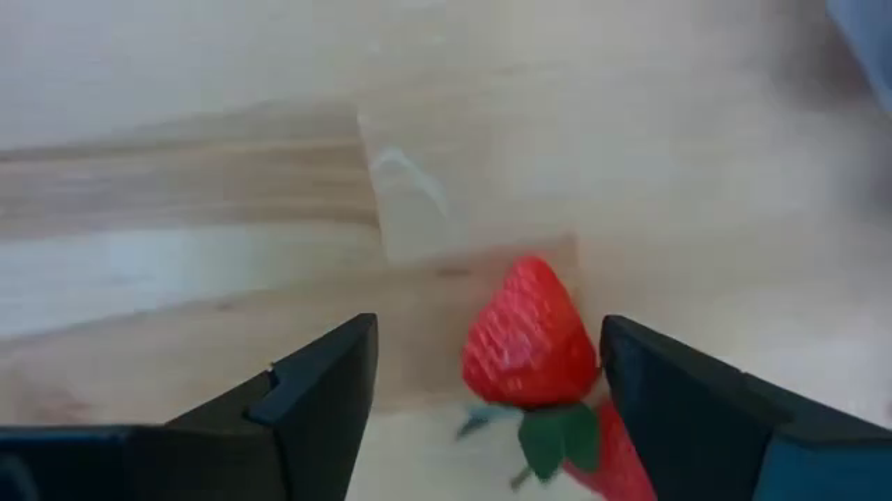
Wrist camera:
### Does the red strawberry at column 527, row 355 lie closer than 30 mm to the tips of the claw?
Yes

